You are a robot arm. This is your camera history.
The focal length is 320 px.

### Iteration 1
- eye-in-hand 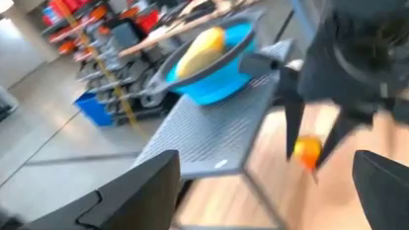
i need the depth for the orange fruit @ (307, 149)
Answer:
0.32 metres
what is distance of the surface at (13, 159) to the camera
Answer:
4.64 metres

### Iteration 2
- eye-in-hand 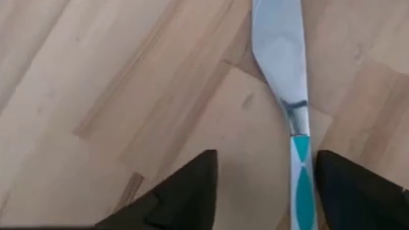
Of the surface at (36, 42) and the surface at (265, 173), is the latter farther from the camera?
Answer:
no
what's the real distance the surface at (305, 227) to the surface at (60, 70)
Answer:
0.11 metres
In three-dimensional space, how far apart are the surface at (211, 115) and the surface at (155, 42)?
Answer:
0.03 metres
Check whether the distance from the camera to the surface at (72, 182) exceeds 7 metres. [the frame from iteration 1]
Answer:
no

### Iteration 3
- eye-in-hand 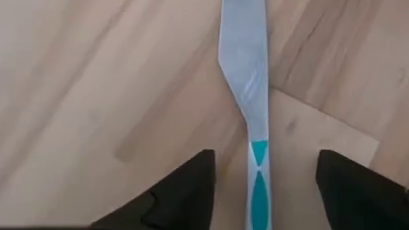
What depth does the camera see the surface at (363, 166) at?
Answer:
0.08 metres
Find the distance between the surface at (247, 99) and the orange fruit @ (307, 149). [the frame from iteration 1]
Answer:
0.19 metres
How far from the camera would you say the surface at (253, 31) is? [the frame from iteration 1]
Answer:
0.49 metres
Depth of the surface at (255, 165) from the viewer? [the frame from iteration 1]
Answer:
0.62 metres
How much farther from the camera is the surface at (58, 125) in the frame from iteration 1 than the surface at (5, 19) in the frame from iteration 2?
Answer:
4.71 metres
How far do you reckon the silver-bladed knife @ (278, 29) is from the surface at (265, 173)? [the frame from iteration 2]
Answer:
0.05 metres
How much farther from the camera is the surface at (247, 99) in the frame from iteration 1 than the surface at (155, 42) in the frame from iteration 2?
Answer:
0.38 metres
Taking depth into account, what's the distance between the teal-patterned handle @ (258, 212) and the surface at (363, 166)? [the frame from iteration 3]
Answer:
0.03 metres
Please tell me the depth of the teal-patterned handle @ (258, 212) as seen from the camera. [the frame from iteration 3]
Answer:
0.10 metres
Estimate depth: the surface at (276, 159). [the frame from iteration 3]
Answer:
0.10 metres
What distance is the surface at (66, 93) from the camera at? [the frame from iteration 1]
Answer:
5.40 metres
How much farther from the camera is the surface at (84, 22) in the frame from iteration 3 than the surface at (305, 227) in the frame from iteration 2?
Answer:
0.02 metres
